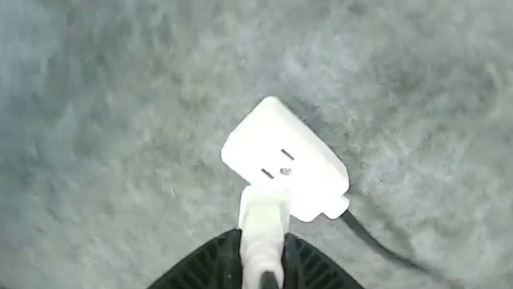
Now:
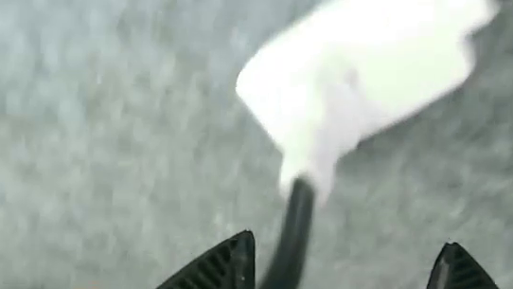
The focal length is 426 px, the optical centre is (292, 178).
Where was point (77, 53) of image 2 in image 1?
[384, 186]
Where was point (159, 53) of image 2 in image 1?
[435, 201]
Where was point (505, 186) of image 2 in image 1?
out of view
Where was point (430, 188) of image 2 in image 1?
out of view
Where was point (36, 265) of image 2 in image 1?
out of view
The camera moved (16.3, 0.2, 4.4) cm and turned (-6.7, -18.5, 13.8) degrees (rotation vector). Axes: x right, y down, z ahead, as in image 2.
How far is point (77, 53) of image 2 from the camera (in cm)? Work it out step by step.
Same point in image 1: (384, 186)
Lens distortion: small
With the camera's turn undone = (384, 186) rotated by (6.7, 18.5, -13.8) degrees = (538, 90)
Disparity in x = 538 − 77 = 461 px
Pixels from centre = 538 − 292 = 246 px
Depth = (focal length × move right − pixels from centre × move ahead) ÷ disparity = (426 × 16.3 − 246 × 4.4) ÷ 461 = (6943.8 − 1082.4) ÷ 461 = 5861.4 ÷ 461 = 12.7 cm
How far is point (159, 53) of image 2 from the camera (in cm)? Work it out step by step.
Same point in image 1: (435, 201)
Lens distortion: small
With the camera's turn undone = (435, 201) rotated by (6.7, 18.5, -13.8) degrees = (609, 90)
Disparity in x = 609 − 159 = 450 px
Pixels from centre = 609 − 292 = 317 px
Depth = (focal length × move right − pixels from centre × move ahead) ÷ disparity = (426 × 16.3 − 317 × 4.4) ÷ 450 = (6943.8 − 1394.8) ÷ 450 = 5549 ÷ 450 = 12.3 cm
